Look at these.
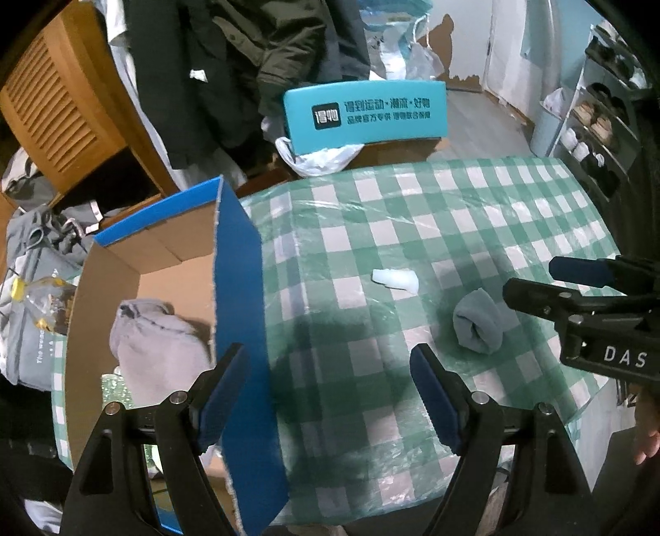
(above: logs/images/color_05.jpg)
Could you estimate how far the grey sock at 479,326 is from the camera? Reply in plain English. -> The grey sock at 479,326 has a depth from the camera of 20.8cm.
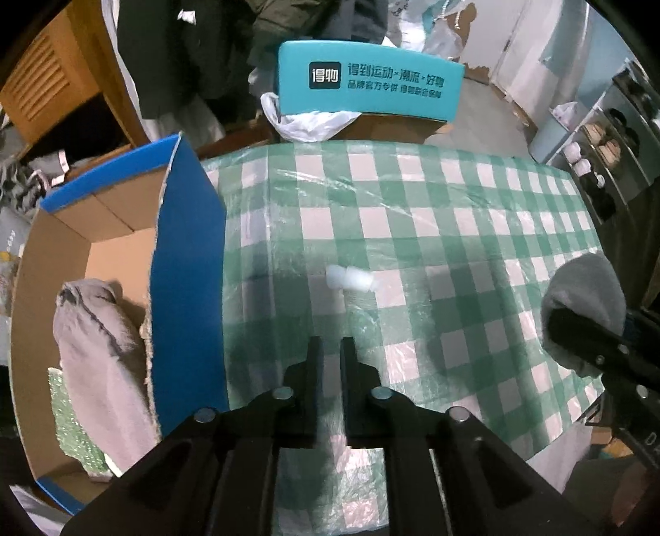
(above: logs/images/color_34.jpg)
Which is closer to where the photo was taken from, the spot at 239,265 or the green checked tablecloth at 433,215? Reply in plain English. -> Between the spot at 239,265 and the green checked tablecloth at 433,215, the one that comes first in depth is the spot at 239,265.
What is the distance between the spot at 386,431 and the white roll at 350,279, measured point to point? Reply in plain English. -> distance from the spot at 386,431 to the white roll at 350,279 is roughly 16.8cm
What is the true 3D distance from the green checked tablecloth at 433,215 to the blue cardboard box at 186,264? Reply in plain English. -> The segment joining the green checked tablecloth at 433,215 and the blue cardboard box at 186,264 has a length of 24.9cm.
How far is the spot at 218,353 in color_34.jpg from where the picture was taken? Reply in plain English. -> Relative to the camera, the spot at 218,353 in color_34.jpg sits at a depth of 18.3cm.
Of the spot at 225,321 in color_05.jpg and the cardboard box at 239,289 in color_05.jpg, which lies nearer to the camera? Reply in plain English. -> Of the spot at 225,321 in color_05.jpg and the cardboard box at 239,289 in color_05.jpg, the one in front from the camera's view is the spot at 225,321 in color_05.jpg.
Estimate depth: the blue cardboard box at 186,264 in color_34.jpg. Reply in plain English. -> The camera depth at the blue cardboard box at 186,264 in color_34.jpg is 14.3cm.
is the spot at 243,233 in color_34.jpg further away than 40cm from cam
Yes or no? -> no
